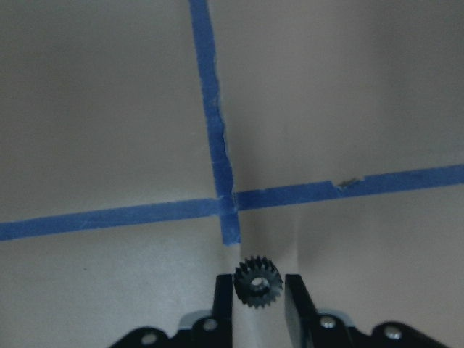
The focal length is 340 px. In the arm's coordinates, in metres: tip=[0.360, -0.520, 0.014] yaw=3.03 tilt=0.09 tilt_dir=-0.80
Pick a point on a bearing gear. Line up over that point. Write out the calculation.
Bearing gear: at (257, 278)
Where the gripper would land: (258, 294)
Offset right in the picture: about 0.000 m
Offset up in the picture: about 0.003 m
Picture right, in the arm's axes = (cos(yaw), sin(yaw)) = (cos(3.03), sin(3.03)) = (-0.994, 0.111)
Picture up, in the arm's axes = (-sin(yaw), cos(yaw)) = (-0.111, -0.994)
Move = offset right * picture right + offset up * picture up = 0.000 * (-0.994, 0.111) + 0.003 * (-0.111, -0.994) = (0.000, -0.003) m
Target = tip + move = (0.360, -0.520) + (0.000, -0.003) = (0.360, -0.523) m
Length of the move = sqrt(0.000^2 + (-0.003)^2) = 0.003 m
Lined up before moving (within 0.02 m)? 0.003 < 0.02, so yes
